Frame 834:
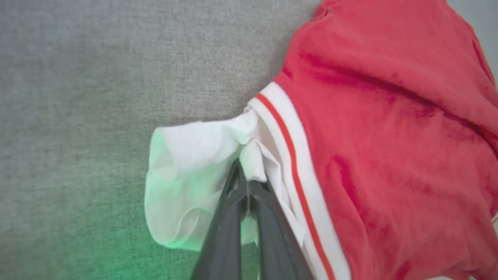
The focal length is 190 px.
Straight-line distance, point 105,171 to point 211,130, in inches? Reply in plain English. About 2.1 in, straight-line.
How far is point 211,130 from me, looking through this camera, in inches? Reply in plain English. Roughly 3.7 in.
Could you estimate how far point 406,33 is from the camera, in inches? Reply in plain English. About 7.0 in.
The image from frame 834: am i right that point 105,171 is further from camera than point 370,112 nope
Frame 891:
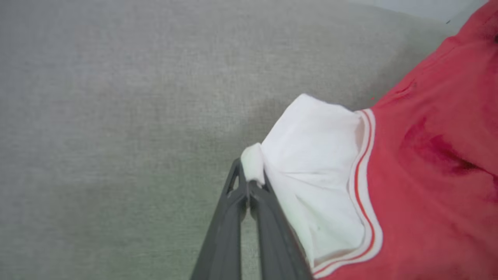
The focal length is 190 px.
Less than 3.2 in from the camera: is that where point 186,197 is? nope
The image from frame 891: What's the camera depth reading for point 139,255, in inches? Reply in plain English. Its depth is about 6.0 in.
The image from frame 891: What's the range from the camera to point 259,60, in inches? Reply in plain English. Around 9.2 in.
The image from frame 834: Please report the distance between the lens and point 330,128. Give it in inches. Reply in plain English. It's about 4.8 in away.
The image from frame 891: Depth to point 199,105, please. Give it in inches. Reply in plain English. Somewhere near 7.8 in.
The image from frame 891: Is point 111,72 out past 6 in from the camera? yep
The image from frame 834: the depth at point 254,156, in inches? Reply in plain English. It's about 3.8 in away.
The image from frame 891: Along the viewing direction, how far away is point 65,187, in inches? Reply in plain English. The depth is 6.3 in.
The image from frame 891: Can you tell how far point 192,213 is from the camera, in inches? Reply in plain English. It's 6.5 in away.
